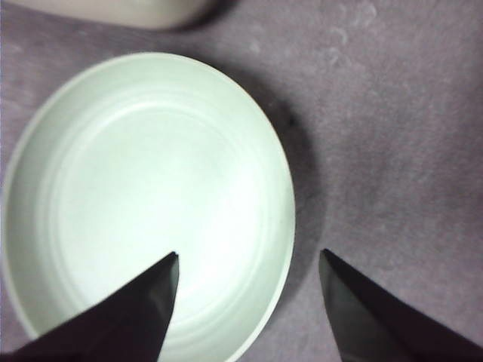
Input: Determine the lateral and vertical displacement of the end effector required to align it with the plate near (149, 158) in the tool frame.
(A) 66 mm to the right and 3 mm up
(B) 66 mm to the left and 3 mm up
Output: B
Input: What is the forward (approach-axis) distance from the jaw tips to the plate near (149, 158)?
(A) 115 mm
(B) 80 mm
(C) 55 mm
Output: A
